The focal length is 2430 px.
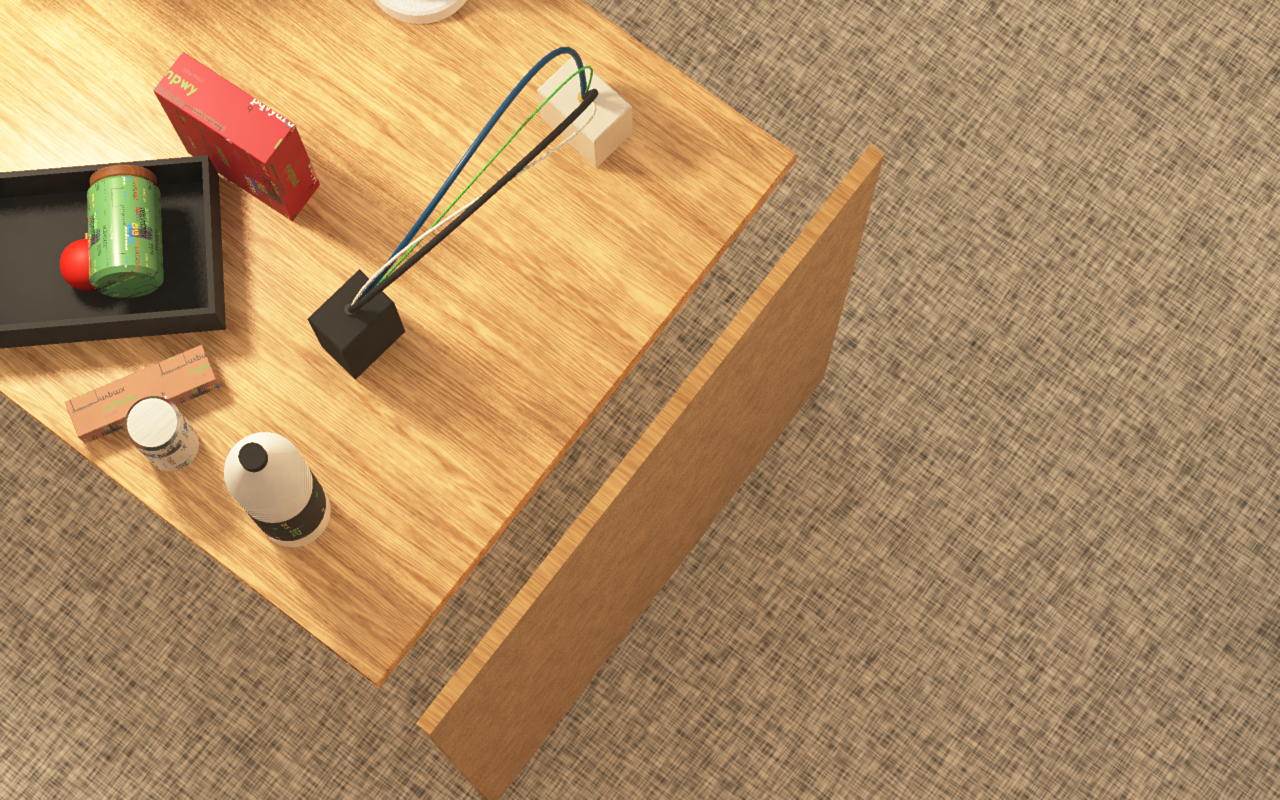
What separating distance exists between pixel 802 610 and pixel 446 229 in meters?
1.31

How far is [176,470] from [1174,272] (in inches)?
69.56

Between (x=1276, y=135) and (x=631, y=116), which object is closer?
(x=631, y=116)

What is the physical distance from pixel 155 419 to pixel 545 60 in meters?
0.62

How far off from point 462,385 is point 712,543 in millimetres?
968

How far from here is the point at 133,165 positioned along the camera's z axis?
2.91m

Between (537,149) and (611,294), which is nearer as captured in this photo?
(537,149)

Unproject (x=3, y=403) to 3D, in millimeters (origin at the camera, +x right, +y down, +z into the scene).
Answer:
(-1020, 6, 3898)

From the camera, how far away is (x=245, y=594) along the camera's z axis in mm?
3822

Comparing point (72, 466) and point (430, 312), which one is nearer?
point (430, 312)

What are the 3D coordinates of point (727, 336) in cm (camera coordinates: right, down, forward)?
(10.1, -7.3, 280.1)

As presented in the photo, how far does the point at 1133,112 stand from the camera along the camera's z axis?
4001 mm

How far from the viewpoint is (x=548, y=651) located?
311.8 cm

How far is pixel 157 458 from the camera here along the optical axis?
2.86m

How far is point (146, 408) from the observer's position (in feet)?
9.28

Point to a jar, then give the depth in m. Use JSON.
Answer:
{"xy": [124, 231], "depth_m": 2.874}

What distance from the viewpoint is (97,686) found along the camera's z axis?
3.79 metres

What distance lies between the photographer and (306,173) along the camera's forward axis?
9.674 feet
